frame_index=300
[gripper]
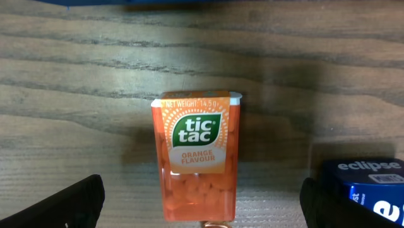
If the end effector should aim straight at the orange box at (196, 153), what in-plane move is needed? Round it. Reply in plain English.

That's 0.00 meters left and 0.02 meters up.

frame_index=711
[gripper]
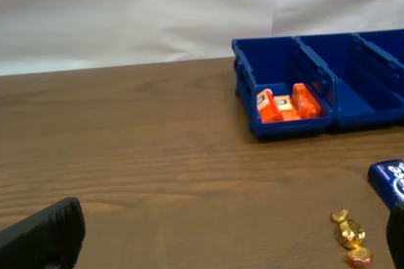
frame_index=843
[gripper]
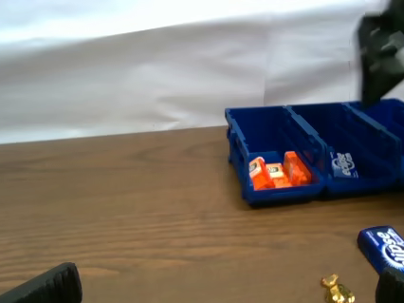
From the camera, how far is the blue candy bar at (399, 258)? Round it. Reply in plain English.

Looks like 0.29 meters.

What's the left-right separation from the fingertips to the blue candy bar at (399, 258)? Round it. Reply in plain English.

It comes to 0.16 meters right.

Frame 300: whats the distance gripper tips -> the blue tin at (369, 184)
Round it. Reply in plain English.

Looks like 0.07 meters.

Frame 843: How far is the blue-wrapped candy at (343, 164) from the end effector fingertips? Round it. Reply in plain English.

approx 0.40 meters

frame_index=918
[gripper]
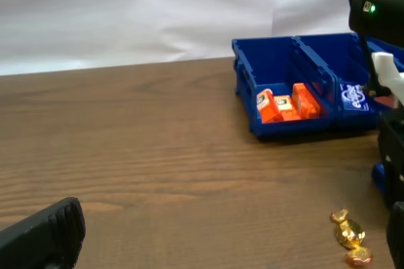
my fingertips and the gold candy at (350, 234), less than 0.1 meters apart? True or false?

false

